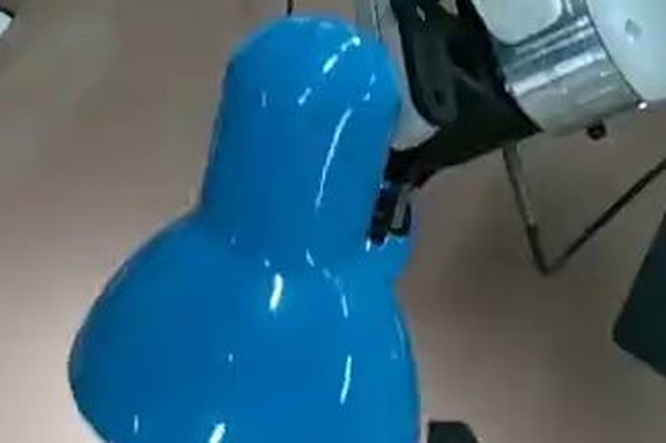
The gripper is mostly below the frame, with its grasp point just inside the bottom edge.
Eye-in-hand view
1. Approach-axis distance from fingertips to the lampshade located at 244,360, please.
57 millimetres.
